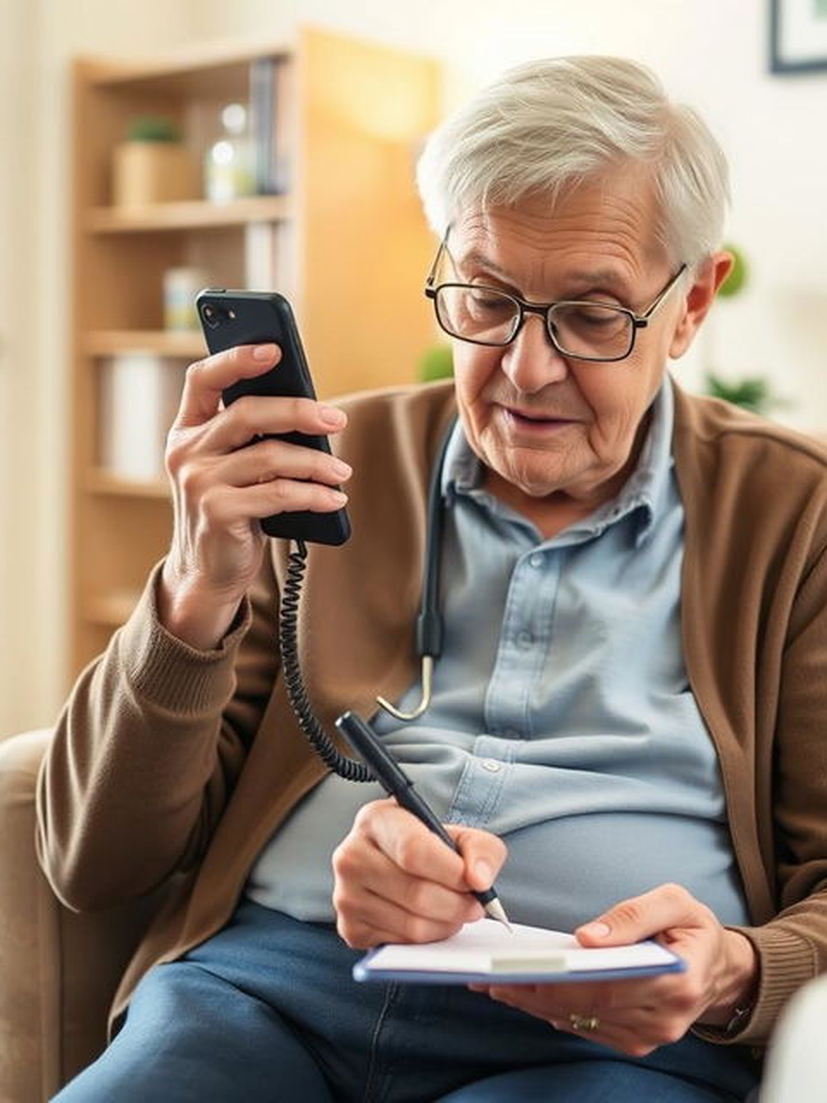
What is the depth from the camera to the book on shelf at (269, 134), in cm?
335.4
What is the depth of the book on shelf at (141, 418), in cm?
362.9
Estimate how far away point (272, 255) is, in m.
3.395
